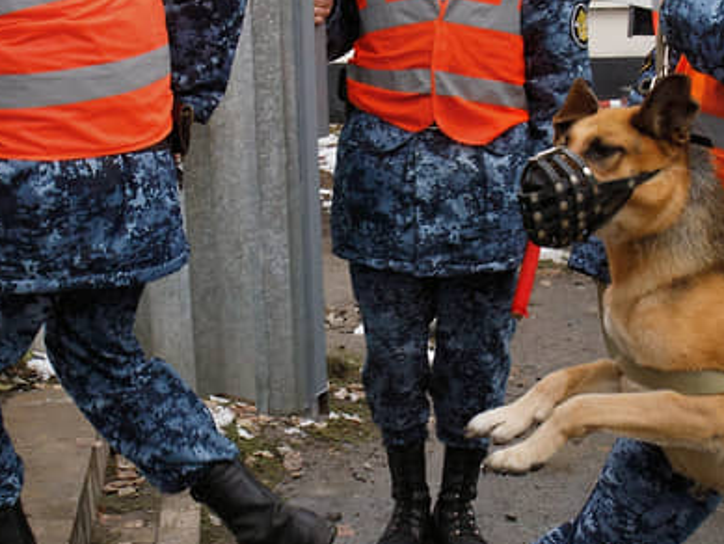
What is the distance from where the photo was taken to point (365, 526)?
3.74 metres

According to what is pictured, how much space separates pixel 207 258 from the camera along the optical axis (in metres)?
4.21

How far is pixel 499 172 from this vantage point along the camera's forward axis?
10.3ft

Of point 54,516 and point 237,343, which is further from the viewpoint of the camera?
point 237,343

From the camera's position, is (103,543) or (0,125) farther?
(103,543)

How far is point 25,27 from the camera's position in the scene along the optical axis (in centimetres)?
214

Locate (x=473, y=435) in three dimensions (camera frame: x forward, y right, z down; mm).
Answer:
(2259, 212, 307)

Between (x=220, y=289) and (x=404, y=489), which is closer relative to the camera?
(x=404, y=489)

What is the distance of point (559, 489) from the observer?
396cm

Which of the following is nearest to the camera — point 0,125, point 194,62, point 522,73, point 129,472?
point 0,125

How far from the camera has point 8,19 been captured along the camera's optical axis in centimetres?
213

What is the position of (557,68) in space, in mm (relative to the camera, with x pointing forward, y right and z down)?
(3187, 529, -551)

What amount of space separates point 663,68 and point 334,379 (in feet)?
8.14

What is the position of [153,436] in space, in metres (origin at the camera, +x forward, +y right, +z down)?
(2.56, -0.44, 0.35)

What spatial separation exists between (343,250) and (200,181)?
981mm

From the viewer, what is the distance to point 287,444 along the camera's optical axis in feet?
13.8

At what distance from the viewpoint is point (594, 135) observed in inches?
87.5

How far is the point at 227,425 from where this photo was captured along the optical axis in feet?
13.7

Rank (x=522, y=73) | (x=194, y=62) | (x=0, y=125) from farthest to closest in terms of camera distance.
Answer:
(x=522, y=73) → (x=194, y=62) → (x=0, y=125)

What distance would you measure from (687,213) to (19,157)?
4.13ft

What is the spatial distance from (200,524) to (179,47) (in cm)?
152

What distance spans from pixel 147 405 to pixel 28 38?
82 cm

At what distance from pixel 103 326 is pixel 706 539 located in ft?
6.85
